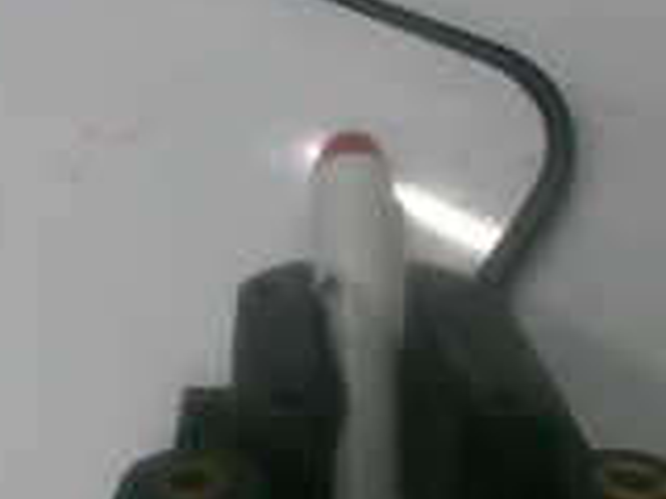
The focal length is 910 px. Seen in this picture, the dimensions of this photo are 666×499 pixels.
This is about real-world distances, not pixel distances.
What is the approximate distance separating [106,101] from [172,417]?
0.190ft

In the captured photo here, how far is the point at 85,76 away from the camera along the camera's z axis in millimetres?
154

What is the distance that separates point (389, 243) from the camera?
0.11 meters

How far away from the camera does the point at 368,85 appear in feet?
0.45

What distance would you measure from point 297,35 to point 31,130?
0.155 feet

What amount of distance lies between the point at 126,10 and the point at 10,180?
37 mm

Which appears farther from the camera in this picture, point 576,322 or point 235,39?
point 235,39

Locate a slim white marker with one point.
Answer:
(351,422)

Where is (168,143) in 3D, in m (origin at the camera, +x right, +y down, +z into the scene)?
(-0.026, -0.017, 0.143)

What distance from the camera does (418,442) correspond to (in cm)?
8.7

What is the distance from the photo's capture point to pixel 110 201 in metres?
0.14

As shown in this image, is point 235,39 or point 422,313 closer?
point 422,313

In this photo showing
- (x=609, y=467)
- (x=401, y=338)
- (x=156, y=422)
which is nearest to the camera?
(x=609, y=467)

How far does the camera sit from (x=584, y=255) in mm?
121

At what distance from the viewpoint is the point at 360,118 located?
0.14m

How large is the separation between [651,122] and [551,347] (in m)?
0.04

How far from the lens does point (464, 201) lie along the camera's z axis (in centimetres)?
12.5

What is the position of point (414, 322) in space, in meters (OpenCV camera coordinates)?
(0.008, 0.008, 0.094)
